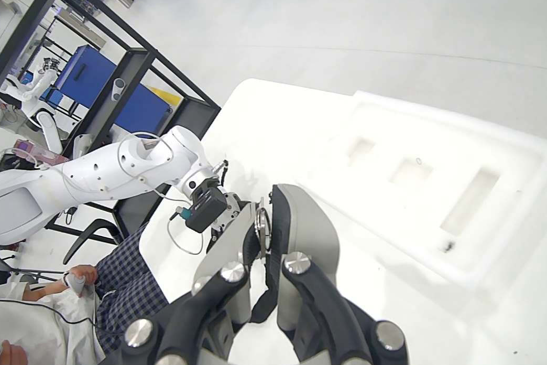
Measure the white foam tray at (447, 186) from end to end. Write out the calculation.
Actual size ≈ 30.2 cm
Endpoints: (348, 114), (520, 223)
Apparent size = sqrt((520 - 348)^2 + (223 - 114)^2) = 204 px
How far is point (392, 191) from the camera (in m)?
0.372
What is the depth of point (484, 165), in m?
0.314
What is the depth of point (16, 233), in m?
0.388
